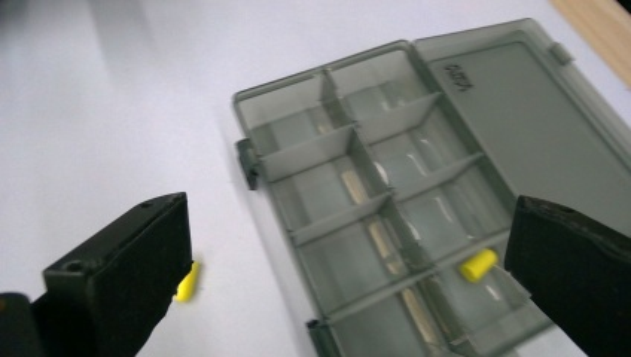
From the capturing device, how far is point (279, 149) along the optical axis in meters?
0.24

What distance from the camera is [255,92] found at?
0.692 ft

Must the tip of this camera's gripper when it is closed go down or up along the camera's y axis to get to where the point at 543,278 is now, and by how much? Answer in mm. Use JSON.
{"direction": "down", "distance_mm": 17}

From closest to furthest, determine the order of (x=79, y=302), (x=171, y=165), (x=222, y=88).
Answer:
1. (x=79, y=302)
2. (x=171, y=165)
3. (x=222, y=88)

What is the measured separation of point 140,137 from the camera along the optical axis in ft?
0.79

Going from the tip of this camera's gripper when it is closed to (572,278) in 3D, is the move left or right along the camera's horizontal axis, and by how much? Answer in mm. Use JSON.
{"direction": "right", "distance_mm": 46}

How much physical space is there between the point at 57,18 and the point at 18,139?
11.9cm

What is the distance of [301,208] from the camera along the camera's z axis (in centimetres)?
22.3

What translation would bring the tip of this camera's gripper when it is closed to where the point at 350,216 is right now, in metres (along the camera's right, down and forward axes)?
(0.013, 0.017, 0.084)

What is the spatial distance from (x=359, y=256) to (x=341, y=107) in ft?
0.32

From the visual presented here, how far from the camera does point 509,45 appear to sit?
276mm

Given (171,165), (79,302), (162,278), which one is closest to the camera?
(79,302)

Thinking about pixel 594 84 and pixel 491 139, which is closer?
pixel 491 139

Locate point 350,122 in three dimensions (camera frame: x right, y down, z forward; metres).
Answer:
(0.023, -0.036, 0.207)

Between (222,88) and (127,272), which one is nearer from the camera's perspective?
(127,272)

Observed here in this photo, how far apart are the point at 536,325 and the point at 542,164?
113 mm

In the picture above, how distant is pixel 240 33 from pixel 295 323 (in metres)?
0.24

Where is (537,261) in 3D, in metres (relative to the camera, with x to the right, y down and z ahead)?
(0.053, 0.020, 0.077)

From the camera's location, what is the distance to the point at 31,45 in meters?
0.27

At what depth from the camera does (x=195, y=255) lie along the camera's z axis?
0.21 metres

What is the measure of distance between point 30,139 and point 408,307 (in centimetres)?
29.4

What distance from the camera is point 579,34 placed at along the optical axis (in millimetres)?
288

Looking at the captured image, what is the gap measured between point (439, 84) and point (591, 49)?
0.587 ft

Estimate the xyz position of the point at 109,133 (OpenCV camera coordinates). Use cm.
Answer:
(-15.5, -3.4, 24.2)

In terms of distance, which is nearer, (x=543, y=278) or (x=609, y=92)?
(x=543, y=278)

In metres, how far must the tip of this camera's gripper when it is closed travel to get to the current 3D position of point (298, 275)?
0.11

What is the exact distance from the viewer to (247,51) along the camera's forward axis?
273 mm
